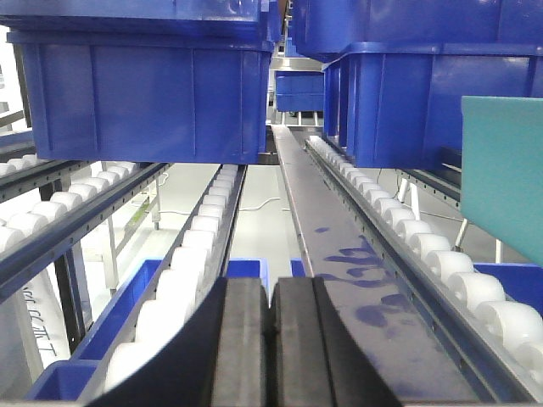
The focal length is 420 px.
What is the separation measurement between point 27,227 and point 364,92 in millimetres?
440

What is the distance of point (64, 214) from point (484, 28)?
2.061 ft

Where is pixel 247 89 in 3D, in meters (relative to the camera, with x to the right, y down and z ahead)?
(-0.020, -0.132, 0.573)

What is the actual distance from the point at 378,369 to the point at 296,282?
106mm

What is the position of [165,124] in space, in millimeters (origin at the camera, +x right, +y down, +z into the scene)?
(-134, -86, 588)

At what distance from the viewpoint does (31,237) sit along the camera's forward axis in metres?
0.331

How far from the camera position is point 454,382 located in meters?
0.177

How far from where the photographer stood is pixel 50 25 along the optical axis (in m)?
0.501

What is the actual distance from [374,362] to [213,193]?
31.3 cm

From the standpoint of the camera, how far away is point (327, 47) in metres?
0.736

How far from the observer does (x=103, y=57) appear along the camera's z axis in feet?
1.824

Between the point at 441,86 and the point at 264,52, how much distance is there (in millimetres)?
242

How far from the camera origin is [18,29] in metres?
0.525

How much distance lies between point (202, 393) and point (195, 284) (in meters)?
0.199

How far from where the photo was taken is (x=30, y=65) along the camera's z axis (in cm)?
54.9

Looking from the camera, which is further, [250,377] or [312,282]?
[312,282]

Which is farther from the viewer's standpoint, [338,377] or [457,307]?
[457,307]

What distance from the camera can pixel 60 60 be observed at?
55.6cm

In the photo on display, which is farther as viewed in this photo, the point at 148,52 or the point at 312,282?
the point at 148,52

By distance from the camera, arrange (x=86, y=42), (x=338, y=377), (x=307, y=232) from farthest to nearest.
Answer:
(x=86, y=42) → (x=307, y=232) → (x=338, y=377)

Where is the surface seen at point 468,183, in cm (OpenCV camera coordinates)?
(18.0, -0.2, 36.6)

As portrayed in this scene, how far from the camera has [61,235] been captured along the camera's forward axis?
370mm

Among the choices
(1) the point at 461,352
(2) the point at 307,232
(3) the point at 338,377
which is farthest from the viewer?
(2) the point at 307,232
